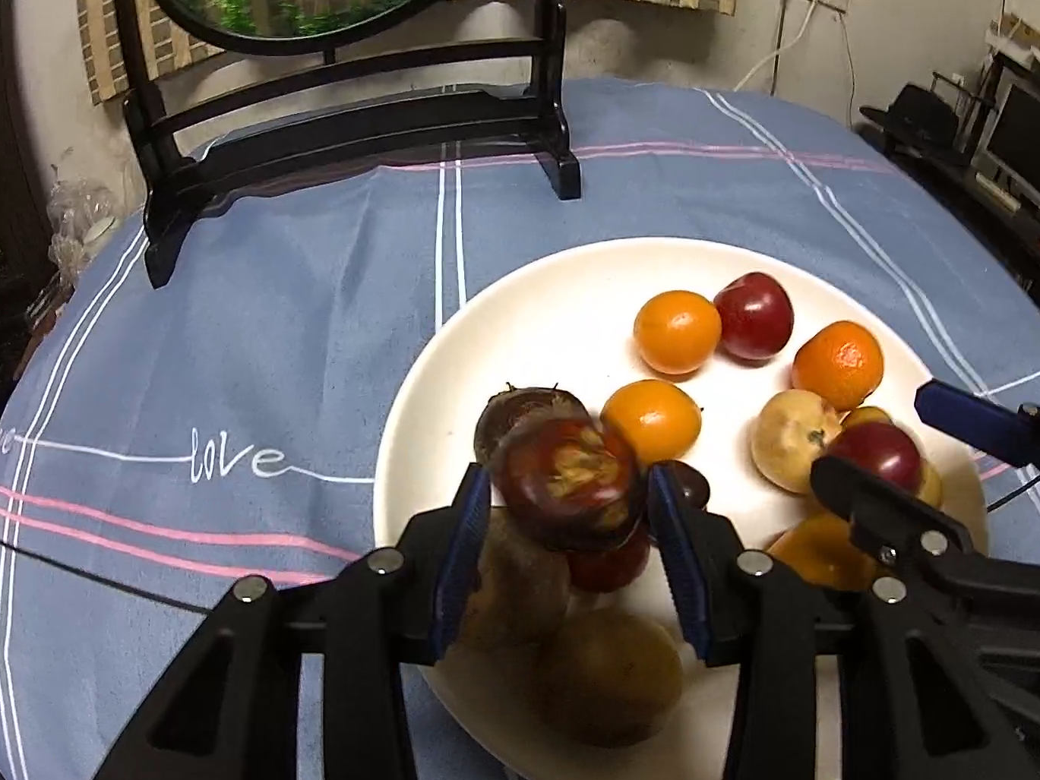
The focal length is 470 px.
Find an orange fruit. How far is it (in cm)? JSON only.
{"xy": [652, 421], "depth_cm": 16.3}
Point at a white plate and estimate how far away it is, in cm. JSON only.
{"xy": [492, 298], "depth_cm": 20.2}
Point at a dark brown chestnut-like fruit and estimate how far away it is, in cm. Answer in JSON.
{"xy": [568, 484], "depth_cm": 10.4}
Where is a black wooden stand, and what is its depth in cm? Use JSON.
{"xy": [355, 124], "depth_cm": 30.9}
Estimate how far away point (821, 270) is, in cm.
27.9
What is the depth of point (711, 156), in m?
0.373
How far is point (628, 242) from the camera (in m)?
0.233
